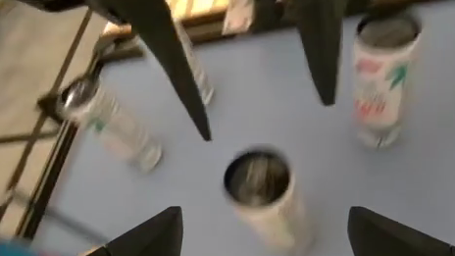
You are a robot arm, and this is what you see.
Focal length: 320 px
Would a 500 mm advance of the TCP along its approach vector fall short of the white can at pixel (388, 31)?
no
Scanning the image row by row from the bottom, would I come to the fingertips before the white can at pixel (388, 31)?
yes
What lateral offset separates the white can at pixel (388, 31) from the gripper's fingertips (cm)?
right: 12.5
